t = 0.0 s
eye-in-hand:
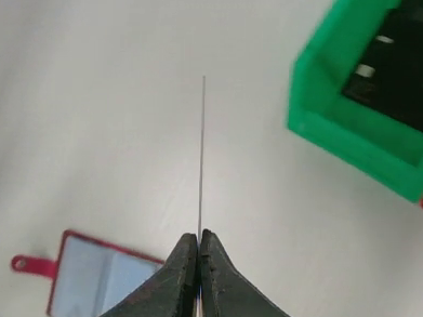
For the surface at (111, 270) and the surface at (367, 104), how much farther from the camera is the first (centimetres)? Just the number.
8.7
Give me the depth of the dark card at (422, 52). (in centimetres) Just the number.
34.3
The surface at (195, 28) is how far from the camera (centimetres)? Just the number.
45.8
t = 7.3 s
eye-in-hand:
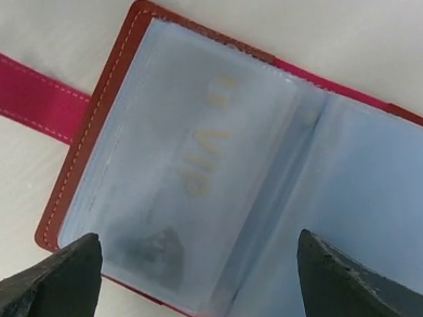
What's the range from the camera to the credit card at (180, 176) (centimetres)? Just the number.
15.7
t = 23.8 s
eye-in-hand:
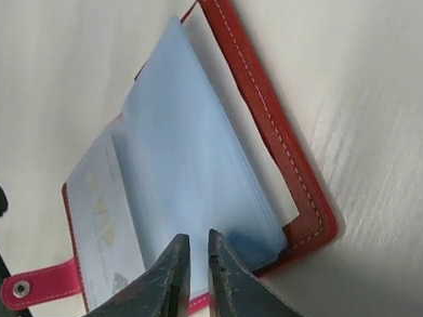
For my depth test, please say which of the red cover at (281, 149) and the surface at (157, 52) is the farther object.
surface at (157, 52)
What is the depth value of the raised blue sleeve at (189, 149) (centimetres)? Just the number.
16.7
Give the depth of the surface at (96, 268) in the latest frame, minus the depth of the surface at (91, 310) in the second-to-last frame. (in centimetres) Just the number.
8.2
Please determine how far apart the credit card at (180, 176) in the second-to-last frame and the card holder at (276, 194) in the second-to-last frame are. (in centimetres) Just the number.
3.6
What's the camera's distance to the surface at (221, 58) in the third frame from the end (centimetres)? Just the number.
43.7
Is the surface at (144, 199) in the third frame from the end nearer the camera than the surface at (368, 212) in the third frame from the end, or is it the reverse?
surface at (368, 212) in the third frame from the end
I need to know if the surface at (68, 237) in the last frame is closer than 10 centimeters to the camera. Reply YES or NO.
NO.
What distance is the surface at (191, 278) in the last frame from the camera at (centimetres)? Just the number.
16.1
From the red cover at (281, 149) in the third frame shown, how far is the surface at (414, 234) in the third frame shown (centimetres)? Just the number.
4.8
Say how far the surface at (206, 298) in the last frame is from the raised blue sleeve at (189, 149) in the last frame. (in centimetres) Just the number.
5.8
